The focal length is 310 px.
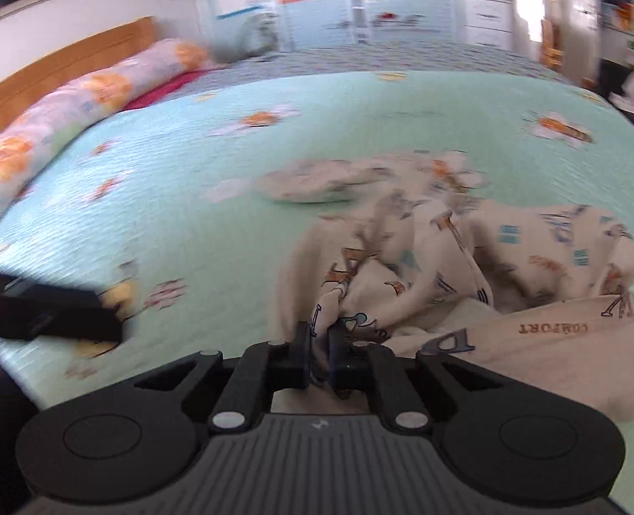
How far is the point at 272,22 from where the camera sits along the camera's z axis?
1.972 meters

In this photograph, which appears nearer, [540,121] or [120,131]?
[540,121]

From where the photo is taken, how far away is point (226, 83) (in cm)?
101.1

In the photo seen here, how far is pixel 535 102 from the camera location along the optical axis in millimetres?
483

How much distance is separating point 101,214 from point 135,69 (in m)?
1.094

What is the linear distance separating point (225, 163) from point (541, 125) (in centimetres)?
53.0

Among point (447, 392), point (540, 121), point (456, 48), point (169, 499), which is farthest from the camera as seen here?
point (456, 48)

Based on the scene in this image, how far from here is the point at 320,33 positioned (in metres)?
1.977

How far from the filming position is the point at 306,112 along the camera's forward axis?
547mm

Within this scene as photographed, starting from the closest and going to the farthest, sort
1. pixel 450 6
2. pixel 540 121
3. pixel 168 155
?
pixel 540 121
pixel 168 155
pixel 450 6

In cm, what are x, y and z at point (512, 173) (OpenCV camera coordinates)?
(23.0, -10.0, 30.7)

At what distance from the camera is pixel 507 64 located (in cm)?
78.9

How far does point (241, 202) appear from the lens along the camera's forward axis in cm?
34.2

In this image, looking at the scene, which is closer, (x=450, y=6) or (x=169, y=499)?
(x=169, y=499)

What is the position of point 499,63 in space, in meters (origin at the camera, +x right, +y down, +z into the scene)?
(0.631, -0.674, 0.789)

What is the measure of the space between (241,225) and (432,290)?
0.716 ft

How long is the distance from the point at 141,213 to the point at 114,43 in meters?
1.714

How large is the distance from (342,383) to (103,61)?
6.489 ft

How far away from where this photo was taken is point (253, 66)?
121.6 centimetres

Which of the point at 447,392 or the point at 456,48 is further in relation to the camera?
the point at 456,48

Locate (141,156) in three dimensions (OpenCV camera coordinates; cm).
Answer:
(-37.8, -21.5, 56.9)

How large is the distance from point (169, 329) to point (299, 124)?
408 millimetres

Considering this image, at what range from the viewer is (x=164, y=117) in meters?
0.796
